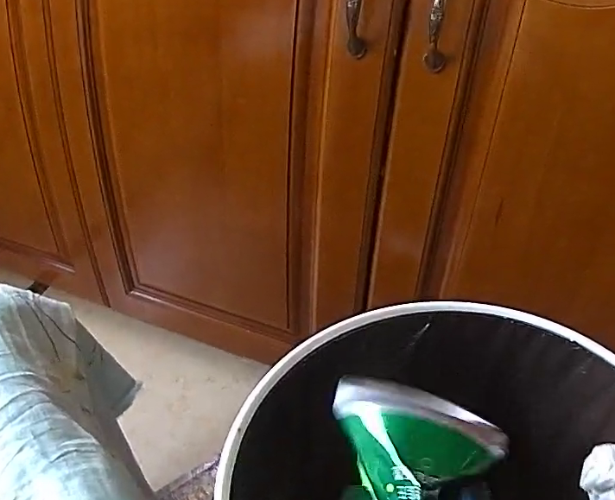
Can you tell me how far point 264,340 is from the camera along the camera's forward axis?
75.8 cm

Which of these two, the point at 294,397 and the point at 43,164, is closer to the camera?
the point at 294,397

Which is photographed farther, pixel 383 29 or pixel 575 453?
pixel 383 29

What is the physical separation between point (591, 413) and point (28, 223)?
90.6cm

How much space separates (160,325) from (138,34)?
1.582 ft

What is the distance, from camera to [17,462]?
0.644ft

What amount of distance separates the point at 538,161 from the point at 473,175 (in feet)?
0.216

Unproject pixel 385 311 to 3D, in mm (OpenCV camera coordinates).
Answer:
(34, 27, 232)

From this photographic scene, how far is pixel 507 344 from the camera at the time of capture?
0.239 m

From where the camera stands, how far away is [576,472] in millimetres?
239

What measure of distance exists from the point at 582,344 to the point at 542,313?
0.344 metres

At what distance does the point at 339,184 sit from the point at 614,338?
13.55 inches

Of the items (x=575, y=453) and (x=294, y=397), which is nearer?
(x=294, y=397)

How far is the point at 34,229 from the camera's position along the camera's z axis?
2.806 feet

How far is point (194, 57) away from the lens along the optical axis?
54.2 centimetres

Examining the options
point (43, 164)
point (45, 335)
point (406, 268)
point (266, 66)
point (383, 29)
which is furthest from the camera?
point (43, 164)

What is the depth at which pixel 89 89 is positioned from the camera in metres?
0.627

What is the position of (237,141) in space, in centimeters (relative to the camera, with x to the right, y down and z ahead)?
(-8.0, -12.1, 58.2)

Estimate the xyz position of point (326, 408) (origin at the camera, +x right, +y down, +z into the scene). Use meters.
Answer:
(0.007, 0.068, 0.226)

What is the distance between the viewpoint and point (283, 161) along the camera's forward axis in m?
0.570

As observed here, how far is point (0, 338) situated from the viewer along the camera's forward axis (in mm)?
262

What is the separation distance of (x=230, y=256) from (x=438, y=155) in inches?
12.28

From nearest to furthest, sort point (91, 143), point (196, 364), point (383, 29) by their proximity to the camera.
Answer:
point (383, 29) < point (91, 143) < point (196, 364)
